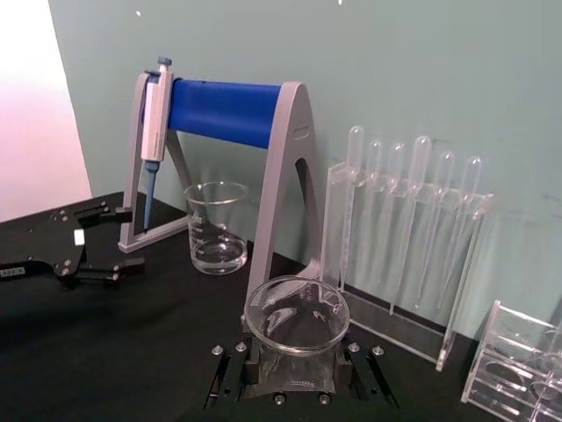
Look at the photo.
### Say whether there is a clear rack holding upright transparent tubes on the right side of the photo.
Yes, a clear rack on the right holds several upright transparent tubes.

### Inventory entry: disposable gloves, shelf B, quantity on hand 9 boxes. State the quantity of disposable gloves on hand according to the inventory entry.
The inventory entry lists 9 boxes of disposable gloves on hand.

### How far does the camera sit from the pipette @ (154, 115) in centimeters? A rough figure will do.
46 centimeters.

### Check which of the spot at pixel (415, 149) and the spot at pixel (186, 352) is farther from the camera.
The spot at pixel (186, 352).

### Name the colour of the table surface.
Black

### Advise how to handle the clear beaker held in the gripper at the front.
Grip it gently and keep it upright

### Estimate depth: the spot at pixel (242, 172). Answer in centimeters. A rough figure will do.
57 centimeters.

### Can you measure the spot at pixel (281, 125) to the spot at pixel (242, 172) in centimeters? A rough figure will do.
23 centimeters.

